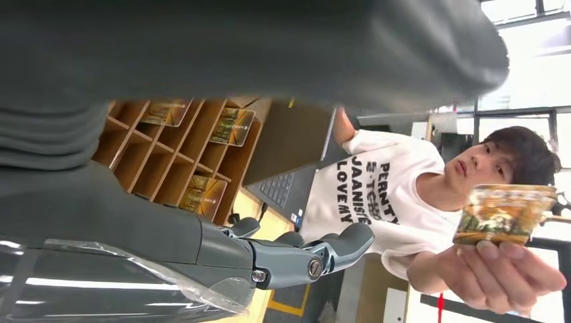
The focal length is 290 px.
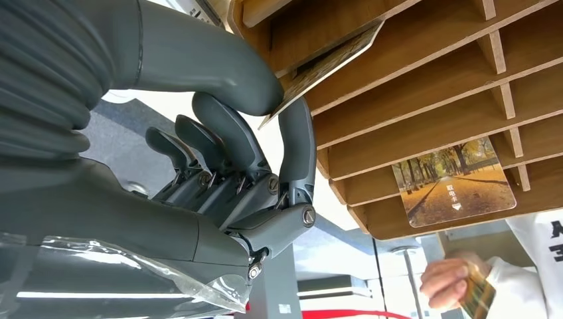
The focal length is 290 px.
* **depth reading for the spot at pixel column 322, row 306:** 5.261 m
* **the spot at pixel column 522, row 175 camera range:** 0.148 m
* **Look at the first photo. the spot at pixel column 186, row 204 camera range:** 0.328 m
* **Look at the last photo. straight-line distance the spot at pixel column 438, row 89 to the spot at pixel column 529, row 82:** 0.042 m
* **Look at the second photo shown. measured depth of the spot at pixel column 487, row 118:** 0.136 m
